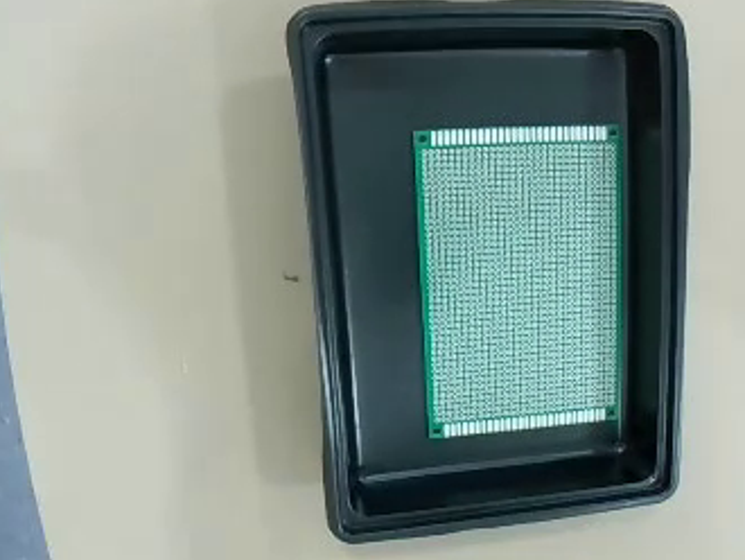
Operator: Estimate the distance between the camera and the perforated board. Report lengths in cm.
Robot: roughly 30.6cm
Operator: Okay, and how long is the perforated board (cm)?
Robot: roughly 11.9cm
Operator: With the gripper opened to 10cm, will the perforated board fit between the fingers? True or false?
Robot: true
